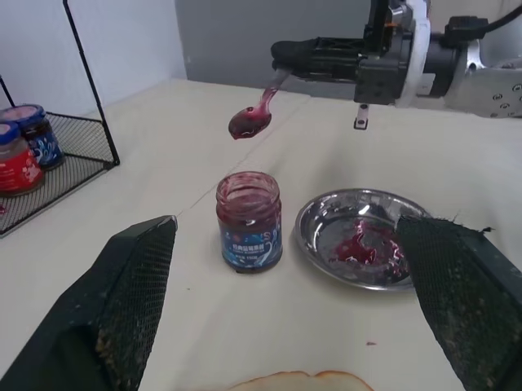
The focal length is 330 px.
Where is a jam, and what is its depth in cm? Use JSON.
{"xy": [249, 203], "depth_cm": 25.0}
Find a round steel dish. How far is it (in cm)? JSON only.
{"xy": [332, 219], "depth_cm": 33.4}
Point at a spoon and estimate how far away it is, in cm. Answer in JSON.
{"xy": [247, 124], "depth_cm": 27.6}
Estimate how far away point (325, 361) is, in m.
0.22
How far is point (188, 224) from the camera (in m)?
0.35
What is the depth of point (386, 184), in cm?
39.7
